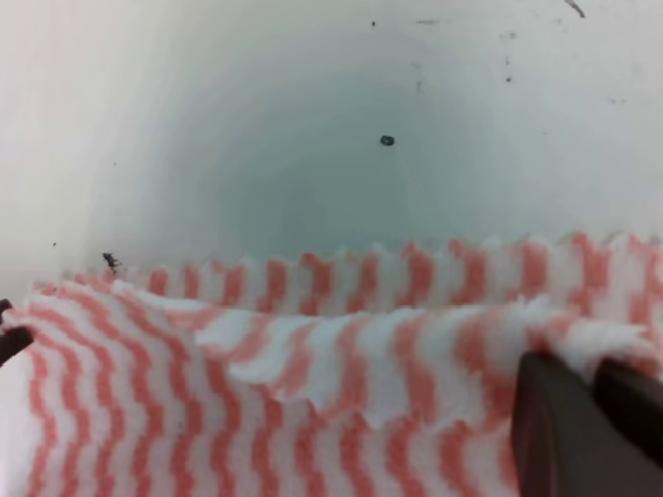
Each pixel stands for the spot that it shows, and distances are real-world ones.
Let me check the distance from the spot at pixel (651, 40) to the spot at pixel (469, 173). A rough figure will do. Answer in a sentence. The distance is about 5 centimetres.
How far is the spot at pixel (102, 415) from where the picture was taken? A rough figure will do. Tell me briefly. About 19 centimetres.
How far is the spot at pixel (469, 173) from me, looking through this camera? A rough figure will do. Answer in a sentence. It's 17 centimetres away.
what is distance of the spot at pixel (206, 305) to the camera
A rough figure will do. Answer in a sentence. The spot at pixel (206, 305) sits about 18 centimetres away.
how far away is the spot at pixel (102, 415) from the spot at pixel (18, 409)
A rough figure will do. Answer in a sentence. They're about 3 centimetres apart.
